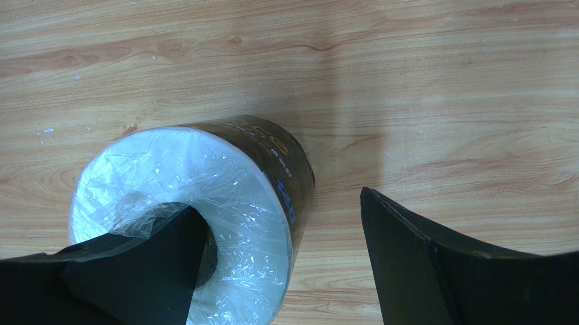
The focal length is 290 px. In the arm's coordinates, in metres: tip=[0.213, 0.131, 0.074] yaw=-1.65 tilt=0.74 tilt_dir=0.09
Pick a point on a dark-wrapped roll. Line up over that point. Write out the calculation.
Dark-wrapped roll: pixel (177, 176)
Going straight down, the gripper lands at: (284, 195)
Offset right in the image: about -0.032 m
Offset up in the image: about 0.019 m
Image right, in the arm's axes = (cos(yaw), sin(yaw)) = (cos(-1.65), sin(-1.65)) = (-0.079, -0.997)
Image up, in the arm's axes = (-sin(yaw), cos(yaw)) = (0.997, -0.079)
Move = offset right * image right + offset up * image up = -0.032 * (-0.079, -0.997) + 0.019 * (0.997, -0.079) = (0.021, 0.030) m
Target = tip + move = (0.213, 0.131) + (0.021, 0.030) = (0.234, 0.161) m
Distance to move = sqrt(0.021^2 + 0.030^2) = 0.037 m
Lined up to begin with (within 0.02 m)? 0.037 >= 0.02, so no
